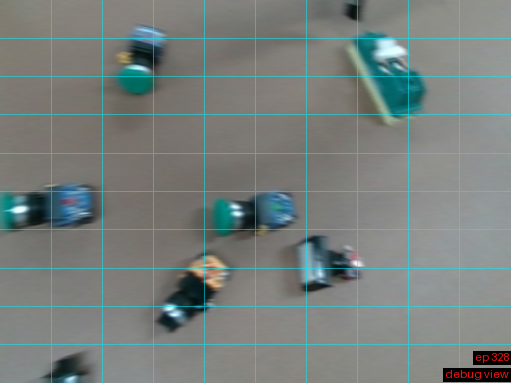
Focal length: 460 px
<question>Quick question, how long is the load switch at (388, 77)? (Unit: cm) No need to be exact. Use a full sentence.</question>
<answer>At full length, the load switch at (388, 77) measures close to 12 centimetres.</answer>
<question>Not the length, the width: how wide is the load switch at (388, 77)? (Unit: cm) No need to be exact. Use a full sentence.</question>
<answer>The load switch at (388, 77) is approximately 5 centimetres in width.</answer>
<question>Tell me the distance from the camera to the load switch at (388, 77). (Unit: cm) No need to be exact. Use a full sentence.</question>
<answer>The camera sees the load switch at (388, 77) at a depth of 55 centimetres.</answer>
